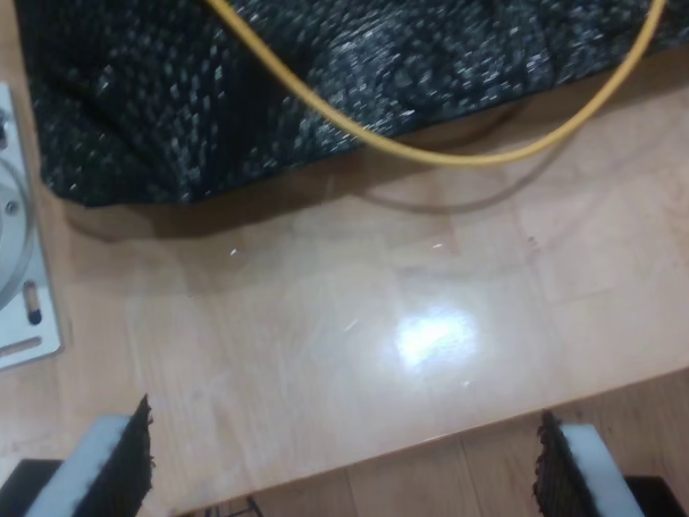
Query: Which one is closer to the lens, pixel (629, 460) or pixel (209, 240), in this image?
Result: pixel (209, 240)
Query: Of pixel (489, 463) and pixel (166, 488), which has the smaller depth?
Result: pixel (166, 488)
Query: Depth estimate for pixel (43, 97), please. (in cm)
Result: 38.9 centimeters
